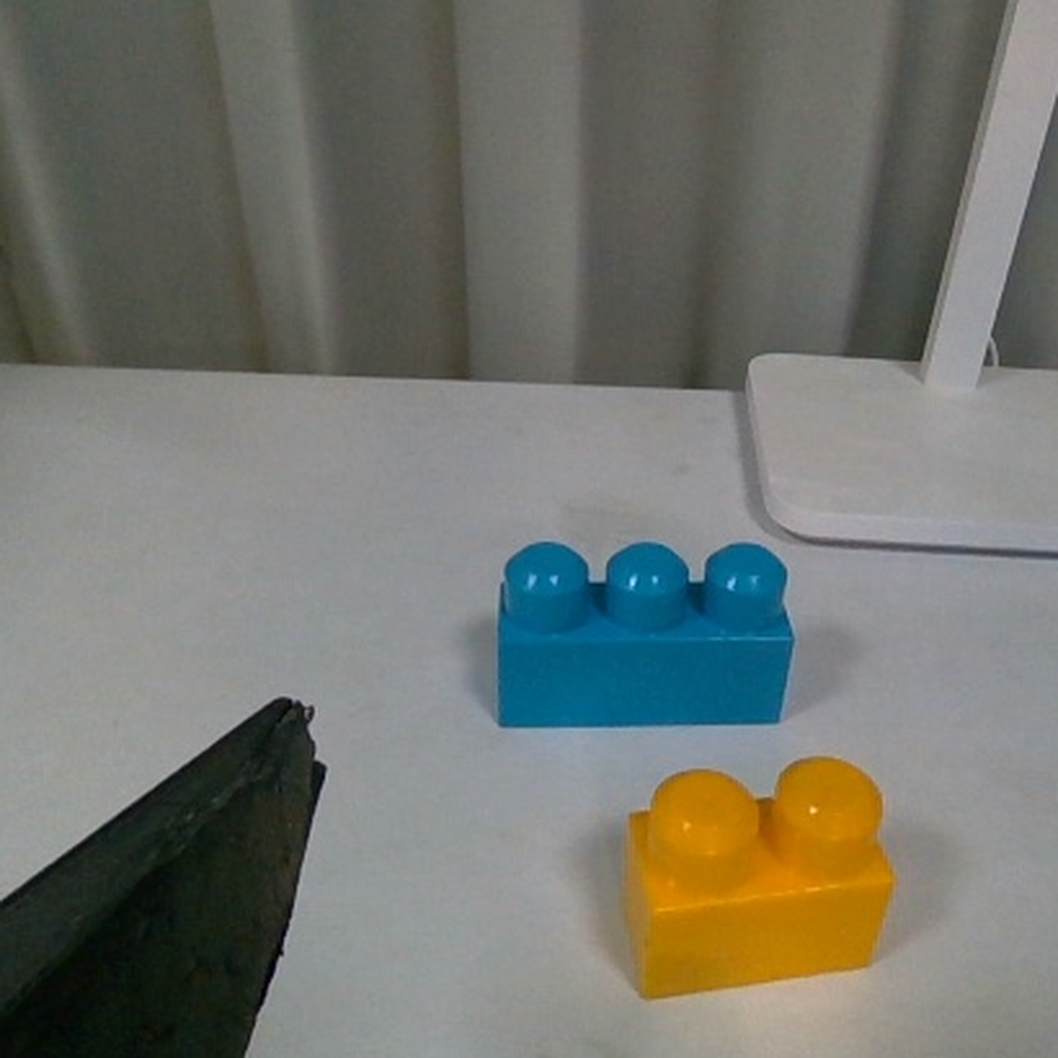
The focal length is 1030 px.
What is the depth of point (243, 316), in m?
0.645
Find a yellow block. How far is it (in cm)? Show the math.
Location: (747, 888)
Edges: (624, 891), (885, 853)
Apparent span = sqrt((885 - 624)^2 + (891 - 853)^2) = 264 px
Physical span ≈ 6.7 cm
Depth = focal length * physical span / apparent span = 1030 * 6.7 / 264 = 26.1 cm
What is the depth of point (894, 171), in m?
0.585
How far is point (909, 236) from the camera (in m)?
0.616
